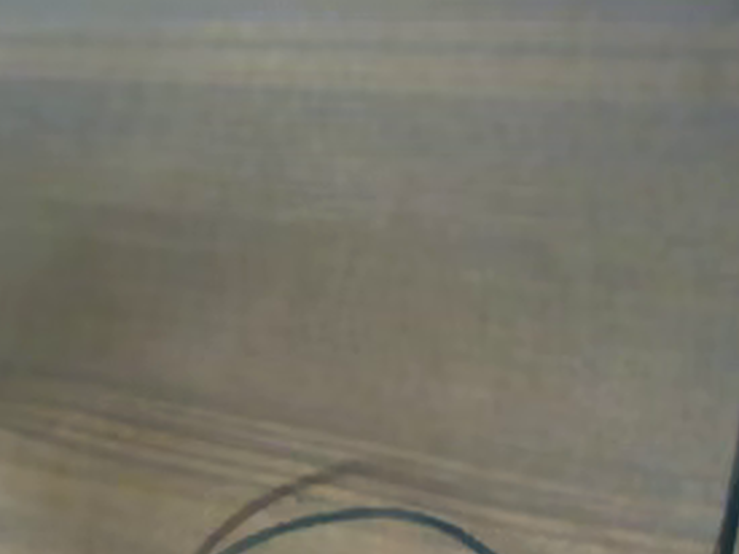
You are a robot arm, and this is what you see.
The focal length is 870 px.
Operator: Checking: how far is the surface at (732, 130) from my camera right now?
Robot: 555 millimetres
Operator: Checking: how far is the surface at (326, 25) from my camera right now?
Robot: 619 millimetres
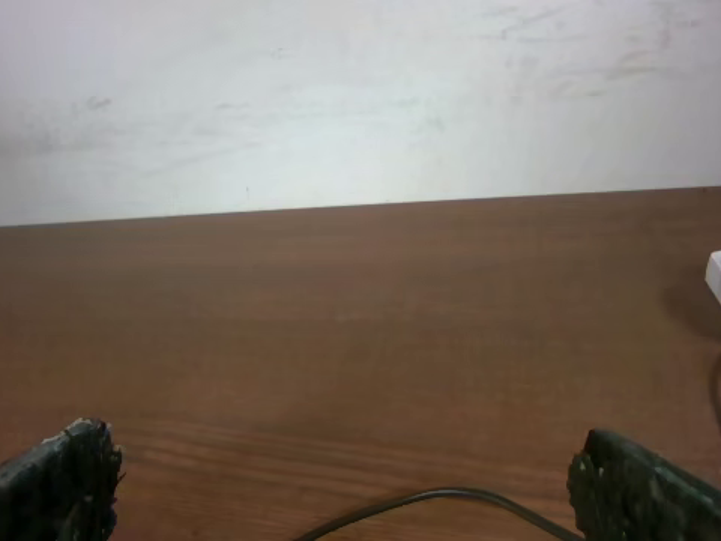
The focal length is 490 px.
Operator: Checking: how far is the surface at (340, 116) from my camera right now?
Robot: 594 millimetres
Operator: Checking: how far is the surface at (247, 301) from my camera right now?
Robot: 479 millimetres
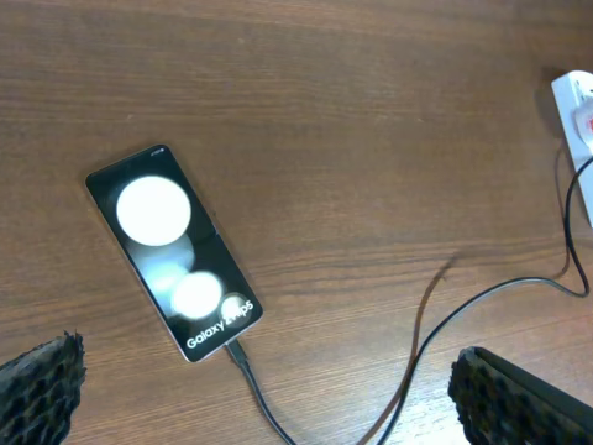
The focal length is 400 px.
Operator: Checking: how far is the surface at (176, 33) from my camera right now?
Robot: 359 millimetres
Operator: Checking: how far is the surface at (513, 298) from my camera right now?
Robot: 443 millimetres
